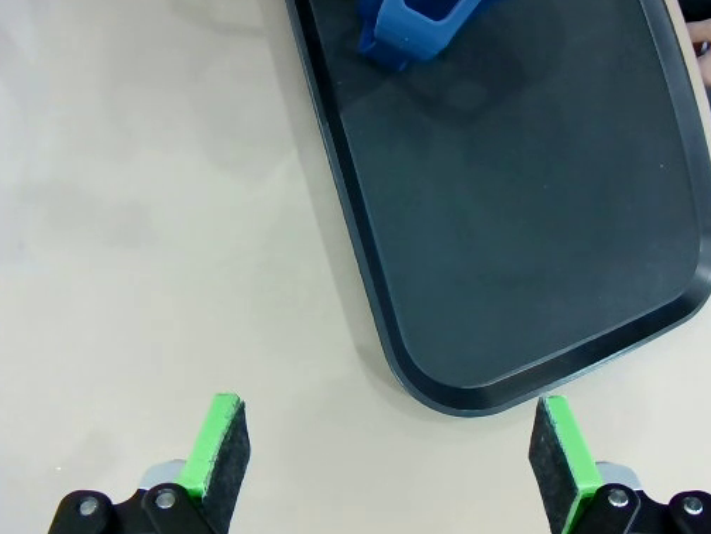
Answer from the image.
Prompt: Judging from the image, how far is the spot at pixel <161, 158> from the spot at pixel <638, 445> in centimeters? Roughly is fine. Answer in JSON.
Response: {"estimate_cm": 37}

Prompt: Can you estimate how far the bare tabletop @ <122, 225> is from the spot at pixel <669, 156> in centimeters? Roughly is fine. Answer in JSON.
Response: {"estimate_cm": 35}

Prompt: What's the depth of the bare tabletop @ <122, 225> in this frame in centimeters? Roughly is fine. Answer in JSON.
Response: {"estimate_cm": 25}

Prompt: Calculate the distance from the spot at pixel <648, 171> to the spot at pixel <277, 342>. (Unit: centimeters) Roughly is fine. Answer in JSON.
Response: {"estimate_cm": 26}

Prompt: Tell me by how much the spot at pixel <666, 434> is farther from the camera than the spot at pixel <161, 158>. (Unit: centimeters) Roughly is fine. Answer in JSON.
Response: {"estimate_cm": 7}

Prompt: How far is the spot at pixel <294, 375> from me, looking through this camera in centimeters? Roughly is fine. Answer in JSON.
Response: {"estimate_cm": 27}

